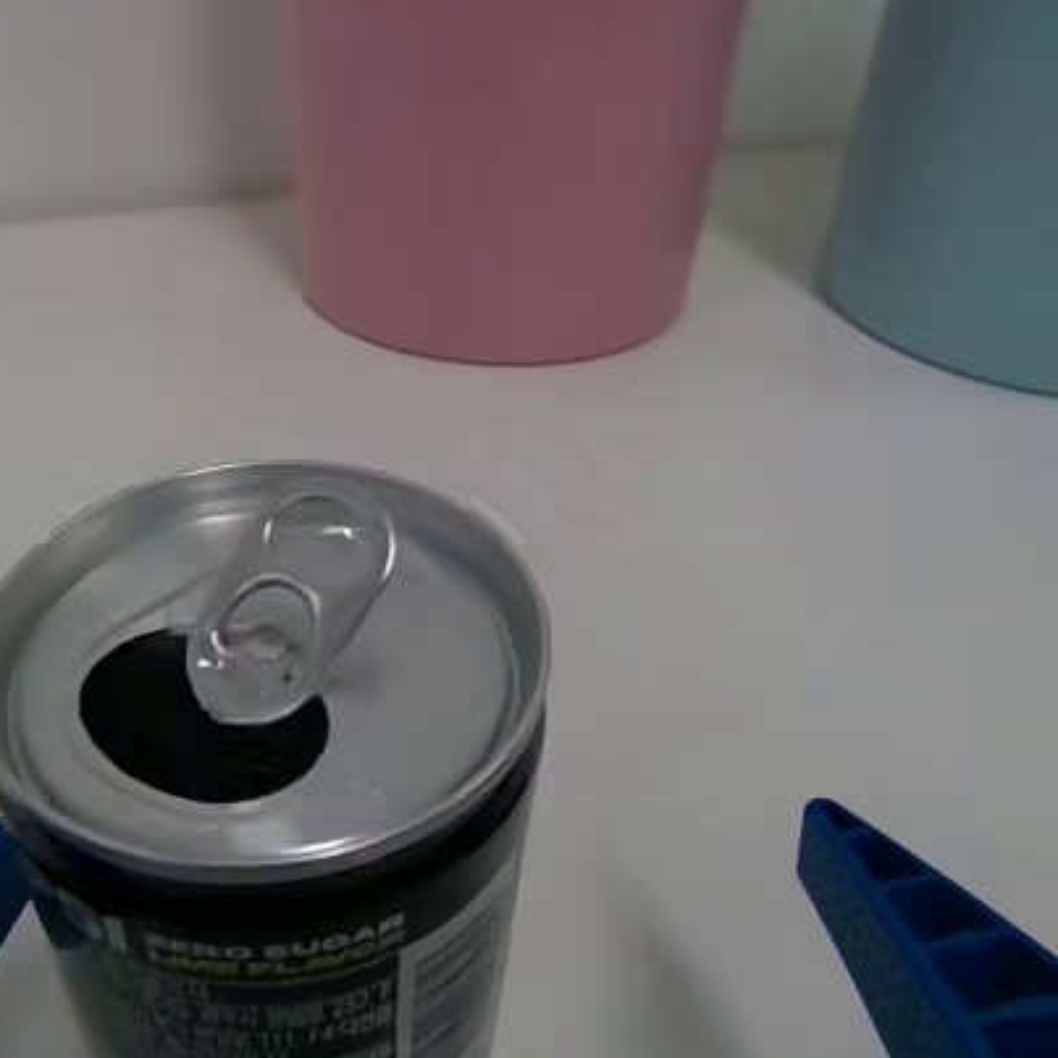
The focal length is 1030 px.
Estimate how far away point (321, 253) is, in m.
0.356
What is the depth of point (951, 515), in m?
0.285
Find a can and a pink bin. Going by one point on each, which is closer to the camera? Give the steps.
Can: pixel (269, 802), depth ≈ 8.3 cm
Pink bin: pixel (518, 3), depth ≈ 27.8 cm
Depths: 8.3 < 27.8
Closer to the camera: can
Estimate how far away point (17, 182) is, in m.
0.424
